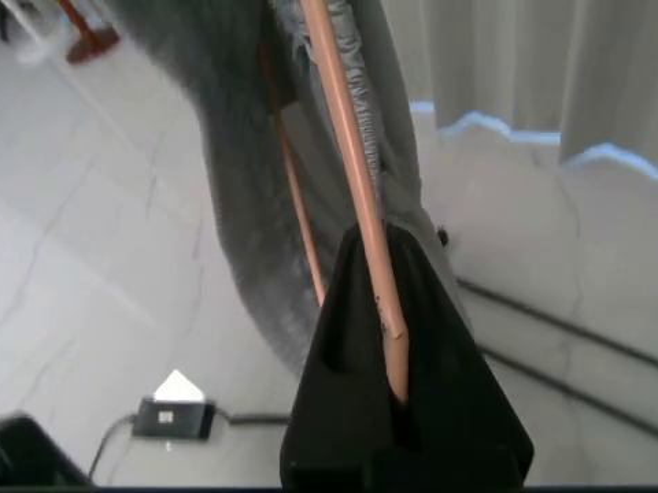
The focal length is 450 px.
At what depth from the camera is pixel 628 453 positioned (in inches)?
34.01

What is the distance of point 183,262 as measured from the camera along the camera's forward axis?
1.51 m

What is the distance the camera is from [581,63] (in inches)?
41.67

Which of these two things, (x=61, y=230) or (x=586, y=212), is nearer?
(x=586, y=212)

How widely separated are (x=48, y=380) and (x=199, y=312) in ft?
1.66

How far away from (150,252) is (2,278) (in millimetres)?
624

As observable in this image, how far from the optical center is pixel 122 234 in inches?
65.43

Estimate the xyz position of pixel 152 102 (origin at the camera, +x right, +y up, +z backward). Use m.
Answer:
(-0.866, 0.711, -2.176)

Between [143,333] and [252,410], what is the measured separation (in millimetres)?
467

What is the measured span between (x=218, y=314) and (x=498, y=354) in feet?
2.62

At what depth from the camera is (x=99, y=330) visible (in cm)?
142.0

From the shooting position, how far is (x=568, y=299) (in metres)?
1.07

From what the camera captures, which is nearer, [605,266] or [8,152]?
[605,266]

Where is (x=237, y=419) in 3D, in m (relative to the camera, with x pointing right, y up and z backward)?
(-0.235, -0.446, -1.140)

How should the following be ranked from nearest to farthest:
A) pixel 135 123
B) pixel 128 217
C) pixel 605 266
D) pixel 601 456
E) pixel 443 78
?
pixel 601 456, pixel 605 266, pixel 443 78, pixel 128 217, pixel 135 123

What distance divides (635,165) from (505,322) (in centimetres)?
60.9

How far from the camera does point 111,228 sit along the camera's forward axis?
1698 mm

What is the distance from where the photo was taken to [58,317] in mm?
1500

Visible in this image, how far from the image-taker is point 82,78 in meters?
2.54

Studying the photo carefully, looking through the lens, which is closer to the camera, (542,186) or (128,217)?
(542,186)

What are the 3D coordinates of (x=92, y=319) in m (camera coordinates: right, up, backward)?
(-0.775, -0.240, -1.454)

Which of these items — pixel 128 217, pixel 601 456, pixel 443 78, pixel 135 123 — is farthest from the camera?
pixel 135 123

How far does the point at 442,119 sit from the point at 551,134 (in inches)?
13.67
